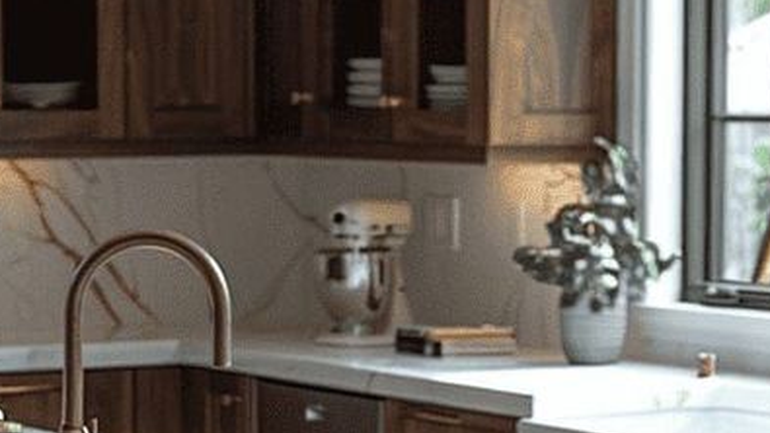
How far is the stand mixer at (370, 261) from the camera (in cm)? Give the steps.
Edges: (371, 199), (349, 339)
Real size: about 32.6 cm
Size in the image = sqrt((371 - 349)^2 + (339 - 199)^2) = 142 px
Focal length: about 2990 px
Depth = focal length * real size / size in the image = 2990 * 32.6 / 142 = 686.4 cm
